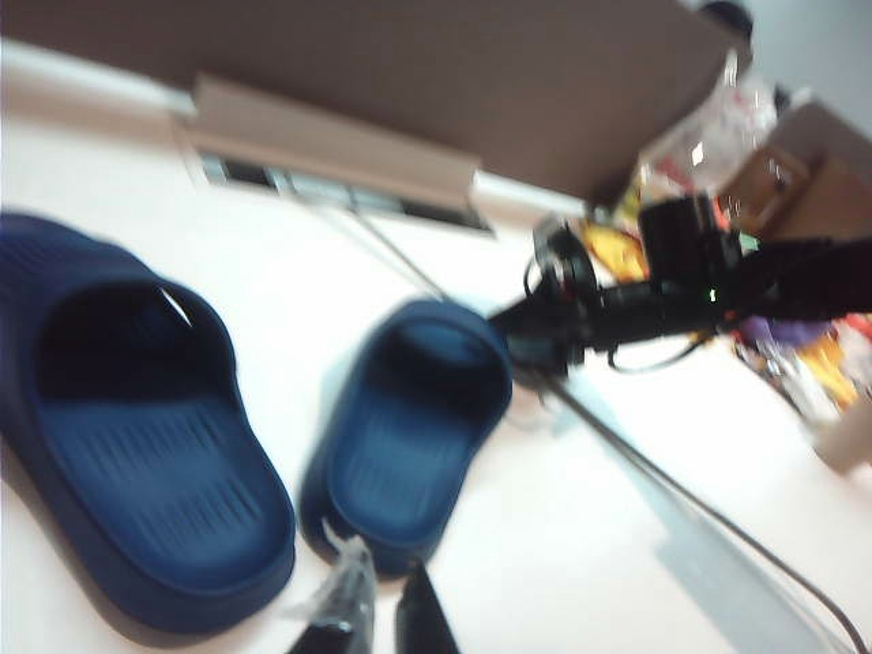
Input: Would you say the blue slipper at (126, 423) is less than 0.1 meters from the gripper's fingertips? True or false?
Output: false
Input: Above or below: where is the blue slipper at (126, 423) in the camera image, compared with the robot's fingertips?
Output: above
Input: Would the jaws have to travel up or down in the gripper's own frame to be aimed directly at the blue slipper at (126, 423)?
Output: down
